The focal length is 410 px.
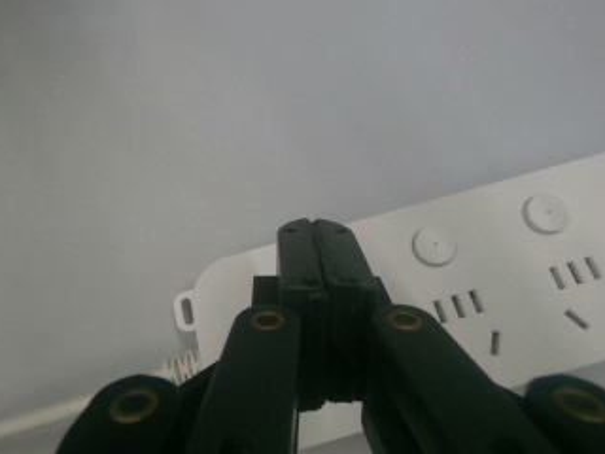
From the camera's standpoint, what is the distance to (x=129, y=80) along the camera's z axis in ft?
0.679

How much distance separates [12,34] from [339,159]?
19.7cm

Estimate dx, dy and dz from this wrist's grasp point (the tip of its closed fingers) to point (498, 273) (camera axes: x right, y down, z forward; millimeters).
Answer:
(67, 7, 32)

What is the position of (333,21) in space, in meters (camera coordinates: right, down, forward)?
(0.016, -0.109, 0.220)

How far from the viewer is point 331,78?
20.8 centimetres

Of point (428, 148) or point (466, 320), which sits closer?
point (466, 320)

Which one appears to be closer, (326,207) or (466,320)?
(466,320)

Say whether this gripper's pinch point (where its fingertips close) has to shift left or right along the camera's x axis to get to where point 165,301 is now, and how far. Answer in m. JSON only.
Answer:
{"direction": "left", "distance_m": 0.058}

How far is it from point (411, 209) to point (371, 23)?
12.2 centimetres

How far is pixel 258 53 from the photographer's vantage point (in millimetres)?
213

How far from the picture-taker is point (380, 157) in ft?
0.636

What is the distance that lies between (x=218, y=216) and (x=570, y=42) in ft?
0.639

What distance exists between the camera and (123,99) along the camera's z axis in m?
0.203

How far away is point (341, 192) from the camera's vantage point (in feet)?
0.618

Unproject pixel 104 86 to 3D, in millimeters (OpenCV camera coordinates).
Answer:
(-103, -74, 206)

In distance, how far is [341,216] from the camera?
18.5 centimetres

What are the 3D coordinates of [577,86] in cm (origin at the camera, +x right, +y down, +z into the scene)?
(13.1, -6.8, 20.8)

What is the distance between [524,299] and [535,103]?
110mm

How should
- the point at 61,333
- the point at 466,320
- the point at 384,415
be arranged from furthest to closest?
the point at 61,333, the point at 466,320, the point at 384,415

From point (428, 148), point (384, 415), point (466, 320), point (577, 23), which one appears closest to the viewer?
point (384, 415)

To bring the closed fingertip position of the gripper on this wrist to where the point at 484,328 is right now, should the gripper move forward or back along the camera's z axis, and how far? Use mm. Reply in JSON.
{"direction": "forward", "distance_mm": 26}

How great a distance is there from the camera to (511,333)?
13.8cm

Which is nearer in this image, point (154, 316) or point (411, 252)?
point (411, 252)

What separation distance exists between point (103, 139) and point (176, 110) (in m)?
0.039

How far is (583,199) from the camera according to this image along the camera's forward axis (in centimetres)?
15.4

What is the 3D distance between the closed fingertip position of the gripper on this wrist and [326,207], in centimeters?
7.6

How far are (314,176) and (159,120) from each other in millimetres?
83
